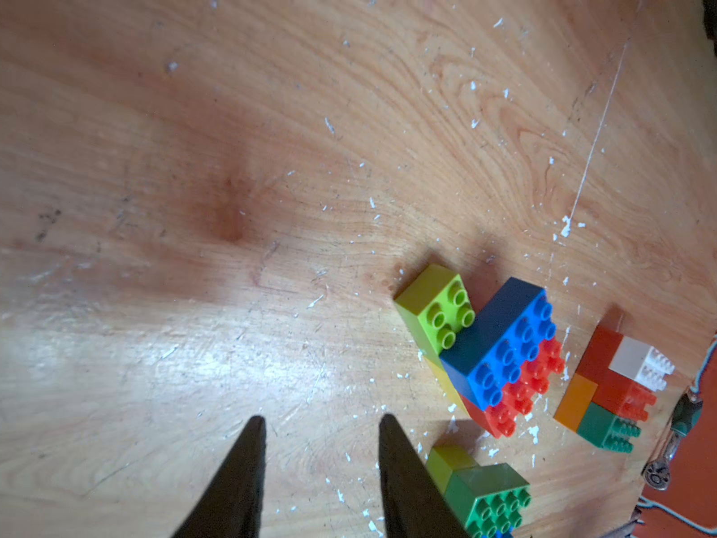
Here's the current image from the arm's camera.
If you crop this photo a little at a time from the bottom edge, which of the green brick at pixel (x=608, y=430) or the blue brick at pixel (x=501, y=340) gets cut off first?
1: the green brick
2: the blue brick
1
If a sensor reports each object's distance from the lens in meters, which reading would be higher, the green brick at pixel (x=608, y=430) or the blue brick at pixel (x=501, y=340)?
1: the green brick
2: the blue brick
1
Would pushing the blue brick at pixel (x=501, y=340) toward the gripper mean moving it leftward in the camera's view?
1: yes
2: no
1
